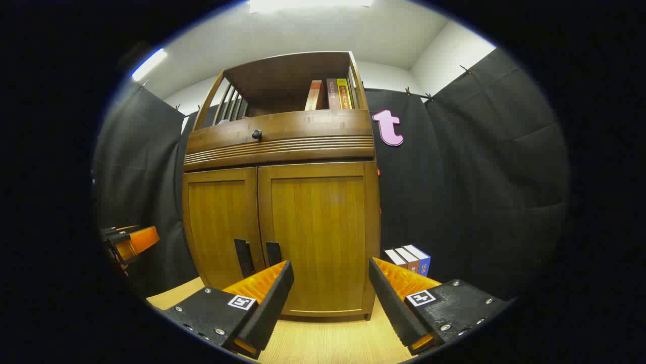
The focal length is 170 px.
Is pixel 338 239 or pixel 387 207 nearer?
pixel 338 239

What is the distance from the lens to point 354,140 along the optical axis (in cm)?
37.7

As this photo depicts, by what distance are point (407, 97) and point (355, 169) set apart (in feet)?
3.673

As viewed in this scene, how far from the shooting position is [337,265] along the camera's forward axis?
34.3cm

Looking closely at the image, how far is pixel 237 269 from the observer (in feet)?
1.172

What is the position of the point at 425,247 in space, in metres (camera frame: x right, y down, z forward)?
(0.655, 0.453, 0.830)

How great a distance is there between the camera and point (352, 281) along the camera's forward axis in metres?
0.339

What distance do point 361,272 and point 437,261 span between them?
0.905m

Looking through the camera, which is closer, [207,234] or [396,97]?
[207,234]

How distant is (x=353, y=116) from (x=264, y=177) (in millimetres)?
289

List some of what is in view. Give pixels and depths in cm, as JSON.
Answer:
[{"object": "handles", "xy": [244, 256], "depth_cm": 33.1}]

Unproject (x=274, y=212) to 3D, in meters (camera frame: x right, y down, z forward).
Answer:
(-0.116, 0.070, 0.359)

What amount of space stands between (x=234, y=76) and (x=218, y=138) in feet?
1.632

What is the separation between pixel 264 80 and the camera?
0.614 m

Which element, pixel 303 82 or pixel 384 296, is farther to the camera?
pixel 303 82

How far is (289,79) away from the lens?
0.639m

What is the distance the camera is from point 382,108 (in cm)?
95.2

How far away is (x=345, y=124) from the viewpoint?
1.270 feet
